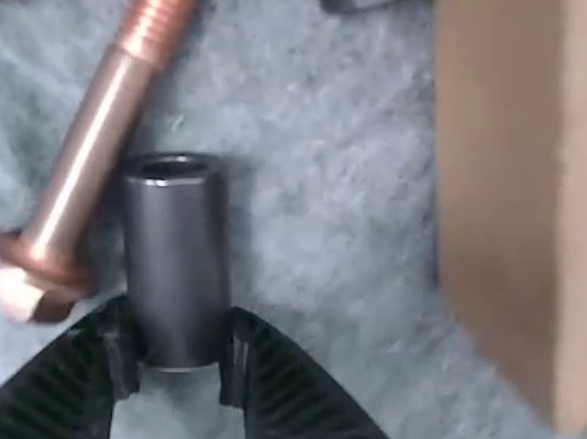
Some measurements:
Query: The brown cardboard box seen at (506,137) never gets reached by a sideways scan starting at the image centre if the scan goes which way, left or right? Format: JSON
Result: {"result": "left"}
Query: Suppose a fan blew on the brown cardboard box seen at (506,137) from the side that faces the centre of the picture. Which way would it get pushed, right or left? Format: JSON
Result: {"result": "right"}
